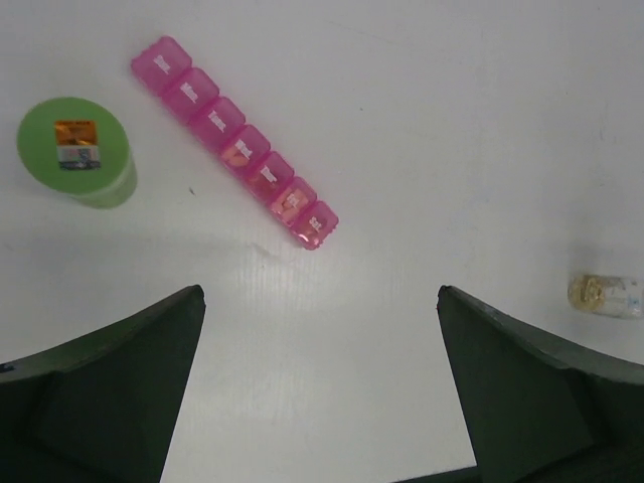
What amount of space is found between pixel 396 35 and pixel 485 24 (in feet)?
0.405

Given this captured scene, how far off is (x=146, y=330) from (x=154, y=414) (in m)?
0.024

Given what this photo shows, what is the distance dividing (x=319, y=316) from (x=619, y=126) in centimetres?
50.1

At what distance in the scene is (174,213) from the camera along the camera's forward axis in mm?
318

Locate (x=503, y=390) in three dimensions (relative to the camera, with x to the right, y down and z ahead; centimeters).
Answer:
(4.5, 3.4, 9.4)

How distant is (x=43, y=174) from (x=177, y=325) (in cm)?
13.2

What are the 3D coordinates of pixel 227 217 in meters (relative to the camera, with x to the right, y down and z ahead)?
(-0.075, -0.028, 0.334)

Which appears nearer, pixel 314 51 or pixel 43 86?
pixel 43 86

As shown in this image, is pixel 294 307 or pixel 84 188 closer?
pixel 84 188

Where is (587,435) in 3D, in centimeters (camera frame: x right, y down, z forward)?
(4.4, 3.0, 6.4)

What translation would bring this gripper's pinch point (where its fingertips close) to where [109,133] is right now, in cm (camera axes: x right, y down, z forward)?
(-10.7, -7.9, 5.7)

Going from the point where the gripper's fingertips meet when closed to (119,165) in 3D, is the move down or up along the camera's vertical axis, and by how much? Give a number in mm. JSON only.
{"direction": "up", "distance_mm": 62}

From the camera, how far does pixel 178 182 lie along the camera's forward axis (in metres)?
0.319

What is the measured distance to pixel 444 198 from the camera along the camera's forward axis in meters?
0.419

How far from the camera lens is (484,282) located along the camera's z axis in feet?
1.444

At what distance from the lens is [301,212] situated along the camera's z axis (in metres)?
0.333

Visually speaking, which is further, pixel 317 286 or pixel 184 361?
pixel 317 286

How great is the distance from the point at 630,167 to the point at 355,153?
0.438 m

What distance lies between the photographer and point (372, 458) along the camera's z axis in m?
0.389

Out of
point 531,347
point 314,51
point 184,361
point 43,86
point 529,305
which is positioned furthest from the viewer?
point 529,305

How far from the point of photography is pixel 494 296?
446mm

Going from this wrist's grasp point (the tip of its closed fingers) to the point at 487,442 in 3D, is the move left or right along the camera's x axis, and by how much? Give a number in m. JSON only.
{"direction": "right", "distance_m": 0.047}

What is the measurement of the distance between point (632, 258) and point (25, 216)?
70.6 cm

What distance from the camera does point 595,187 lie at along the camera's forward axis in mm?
514

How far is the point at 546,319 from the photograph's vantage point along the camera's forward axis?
18.82 inches

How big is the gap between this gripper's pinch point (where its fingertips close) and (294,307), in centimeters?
21.1

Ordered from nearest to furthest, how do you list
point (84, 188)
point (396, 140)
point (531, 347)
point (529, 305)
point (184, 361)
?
point (531, 347)
point (184, 361)
point (84, 188)
point (396, 140)
point (529, 305)
